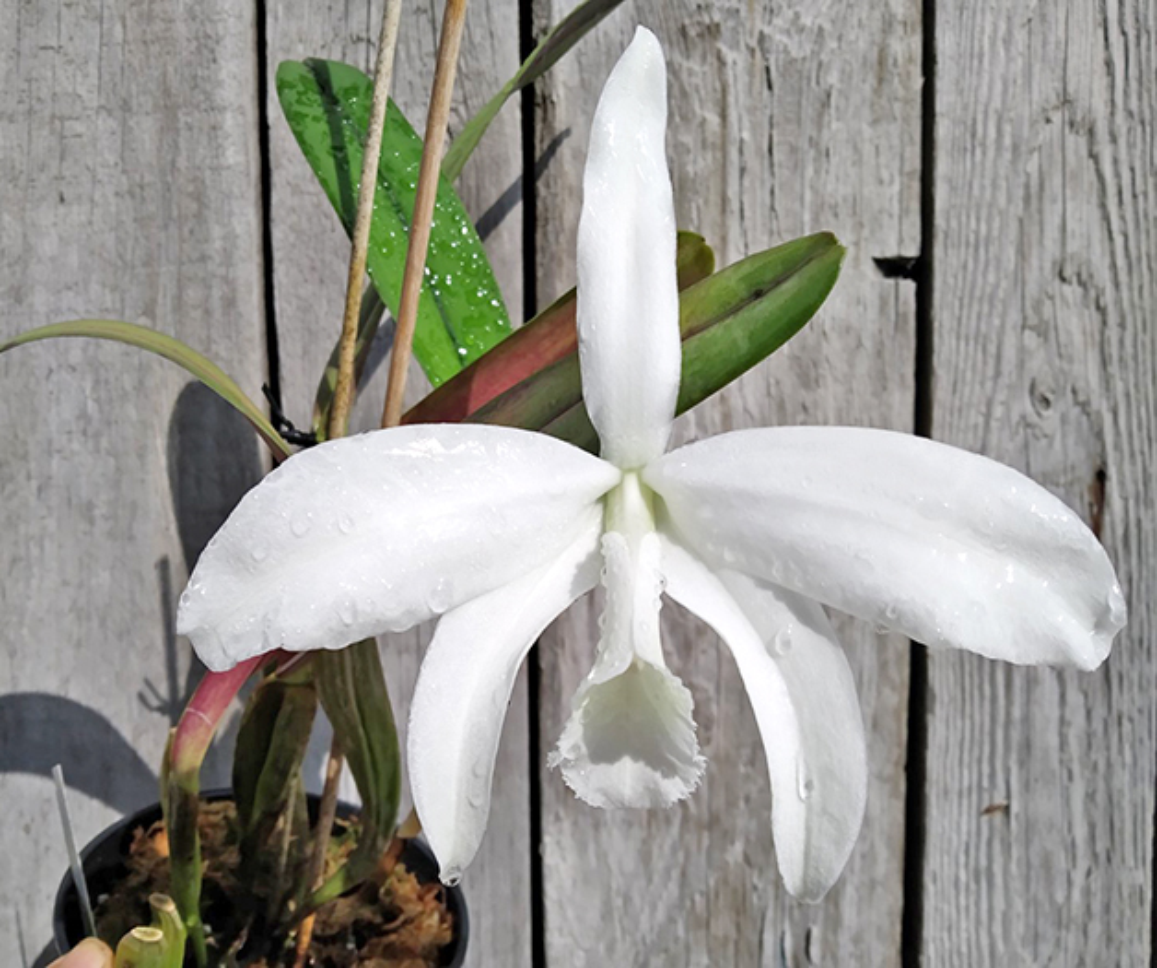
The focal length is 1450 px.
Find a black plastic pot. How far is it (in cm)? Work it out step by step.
Pixel: (118, 849)
Edge pixels: (67, 874), (461, 889)
Apparent size = sqrt((461 - 67)**2 + (889 - 874)**2) = 394 px
True size ~ 9.6 cm
Depth = focal length * true size / apparent size = 1450 * 9.6 / 394 = 35.3 cm
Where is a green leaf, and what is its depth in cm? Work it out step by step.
Pixel: (706, 329)
Edge pixels: (474, 421), (842, 259)
Apparent size = sqrt((842 - 474)**2 + (421 - 259)**2) = 402 px
True size ~ 8.1 cm
Depth = focal length * true size / apparent size = 1450 * 8.1 / 402 = 29.2 cm
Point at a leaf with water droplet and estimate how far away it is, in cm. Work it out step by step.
Pixel: (339, 172)
Edge pixels: (295, 61), (483, 353)
Apparent size = sqrt((483 - 295)**2 + (353 - 61)**2) = 347 px
True size ~ 8.1 cm
Depth = focal length * true size / apparent size = 1450 * 8.1 / 347 = 33.8 cm
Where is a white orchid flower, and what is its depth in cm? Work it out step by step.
Pixel: (643, 546)
Edge pixels: (216, 539), (1115, 583)
Apparent size = sqrt((1115 - 216)**2 + (583 - 539)**2) = 900 px
True size ~ 16.5 cm
Depth = focal length * true size / apparent size = 1450 * 16.5 / 900 = 26.6 cm
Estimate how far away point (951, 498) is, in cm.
25.8
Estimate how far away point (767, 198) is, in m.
0.392
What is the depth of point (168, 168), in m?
0.383
